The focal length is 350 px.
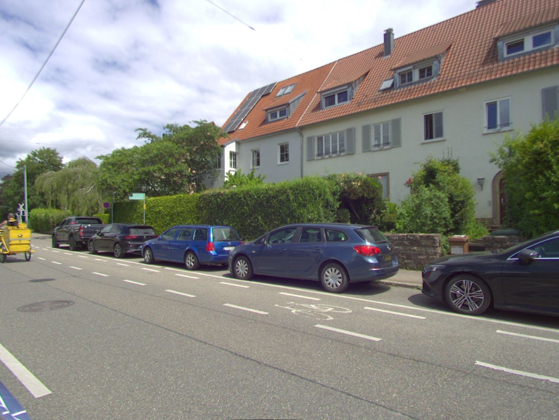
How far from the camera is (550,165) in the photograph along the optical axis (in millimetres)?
8422

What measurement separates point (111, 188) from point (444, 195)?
18467 millimetres

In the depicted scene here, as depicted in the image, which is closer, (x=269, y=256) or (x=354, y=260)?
(x=354, y=260)

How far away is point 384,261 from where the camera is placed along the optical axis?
7.44 metres

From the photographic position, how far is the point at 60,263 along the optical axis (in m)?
12.7

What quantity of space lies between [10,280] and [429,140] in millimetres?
18315

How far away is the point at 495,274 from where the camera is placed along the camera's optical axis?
5.67 m

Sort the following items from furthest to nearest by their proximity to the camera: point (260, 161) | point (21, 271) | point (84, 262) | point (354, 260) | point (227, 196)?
point (260, 161), point (227, 196), point (84, 262), point (21, 271), point (354, 260)

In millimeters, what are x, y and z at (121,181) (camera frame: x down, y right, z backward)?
(-1747, -9860, -21306)

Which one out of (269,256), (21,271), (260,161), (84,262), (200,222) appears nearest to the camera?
(269,256)

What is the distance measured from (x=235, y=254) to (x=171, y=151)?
14765 mm

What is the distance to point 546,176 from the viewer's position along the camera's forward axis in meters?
8.40

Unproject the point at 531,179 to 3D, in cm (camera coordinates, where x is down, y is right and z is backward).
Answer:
(-73, 619, -882)

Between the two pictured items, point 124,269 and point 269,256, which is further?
point 124,269

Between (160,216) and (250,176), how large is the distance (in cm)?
906

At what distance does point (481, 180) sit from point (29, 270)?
18.6 metres

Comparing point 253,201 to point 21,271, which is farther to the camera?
point 253,201

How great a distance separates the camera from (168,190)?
72.7 ft

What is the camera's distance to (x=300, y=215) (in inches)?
518

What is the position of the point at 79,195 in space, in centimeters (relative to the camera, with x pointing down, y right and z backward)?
(-120, -1652, -2825)

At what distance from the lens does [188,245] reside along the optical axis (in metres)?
11.0

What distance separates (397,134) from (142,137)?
18437mm

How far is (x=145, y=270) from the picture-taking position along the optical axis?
11233 millimetres
